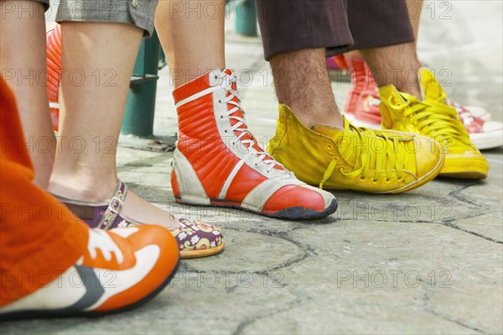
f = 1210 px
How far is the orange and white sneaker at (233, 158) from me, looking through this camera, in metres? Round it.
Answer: Looks like 1.74 metres.
